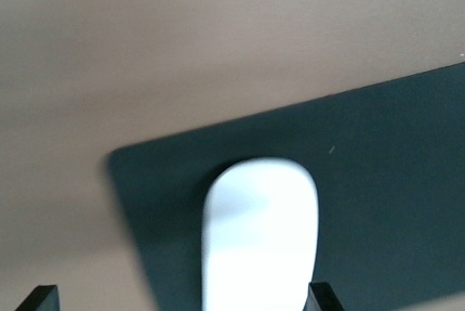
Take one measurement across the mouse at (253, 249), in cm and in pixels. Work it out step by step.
True size: about 6.3 cm
Edges: (201, 249), (316, 249)
Size in pixels = 316 - 201 = 115 px
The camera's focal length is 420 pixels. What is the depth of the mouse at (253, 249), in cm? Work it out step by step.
Distance = focal length * true size / size in pixels = 420 * 6.3 / 115 = 23.0 cm
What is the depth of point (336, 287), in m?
0.260
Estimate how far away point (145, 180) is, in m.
0.214
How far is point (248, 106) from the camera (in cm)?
20.7
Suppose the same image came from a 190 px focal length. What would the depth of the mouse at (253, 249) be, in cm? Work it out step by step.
Distance = focal length * true size / size in pixels = 190 * 6.3 / 115 = 10.4 cm
